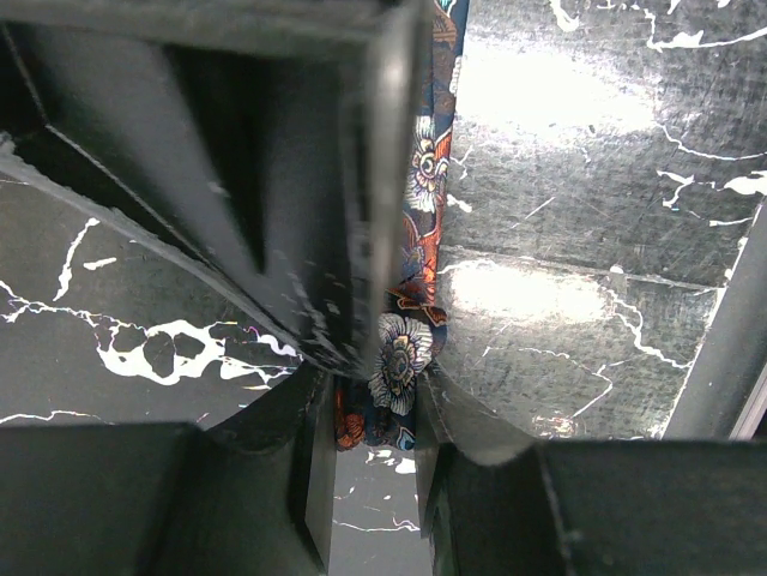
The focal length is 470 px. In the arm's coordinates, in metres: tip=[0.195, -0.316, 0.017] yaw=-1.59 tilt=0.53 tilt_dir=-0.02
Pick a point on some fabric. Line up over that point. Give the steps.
Fabric: pixel (374, 408)
Where the gripper would land: (379, 353)
Gap right in the picture ≈ -0.001 m
Gap up in the picture ≈ -0.002 m
Picture right, in the arm's axes = (cos(yaw), sin(yaw)) = (cos(-1.59), sin(-1.59)) = (-0.019, -1.000)
Picture up, in the arm's axes = (-sin(yaw), cos(yaw)) = (1.000, -0.019)
Move = gap right × picture right + gap up × picture up = -0.001 × (-0.019, -1.000) + (-0.002) × (1.000, -0.019) = (-0.002, 0.001) m
New position = tip + move = (0.195, -0.316) + (-0.002, 0.001) = (0.193, -0.315) m
Distance to move = √((-0.002)² + 0.001²) = 0.002 m
Lined up before moving (within 0.02 m)? 0.002 < 0.02, so yes
